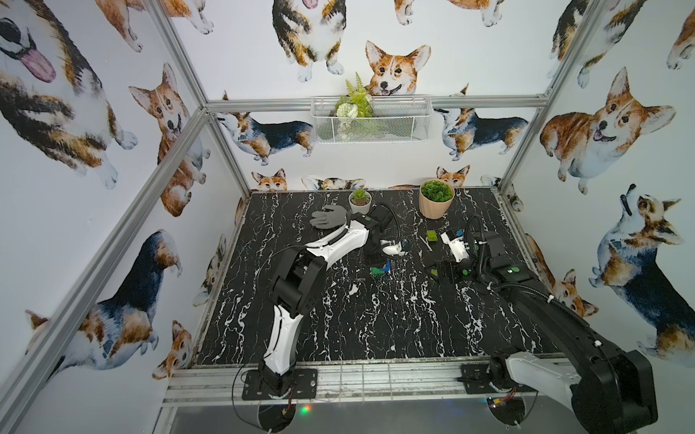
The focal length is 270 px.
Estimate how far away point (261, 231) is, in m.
1.107
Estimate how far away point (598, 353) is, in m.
0.426
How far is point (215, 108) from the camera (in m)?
0.938
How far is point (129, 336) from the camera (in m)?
0.624
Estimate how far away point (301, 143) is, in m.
1.109
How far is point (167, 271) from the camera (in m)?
0.753
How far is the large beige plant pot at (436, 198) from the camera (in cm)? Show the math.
Edge pixels: (419, 198), (454, 198)
Physical span ≈ 13.6 cm
Span in the image = 454 − 419 = 35 px
Distance = focal length × physical span / span in the image = 270 × 13.6 / 35 = 104.9 cm
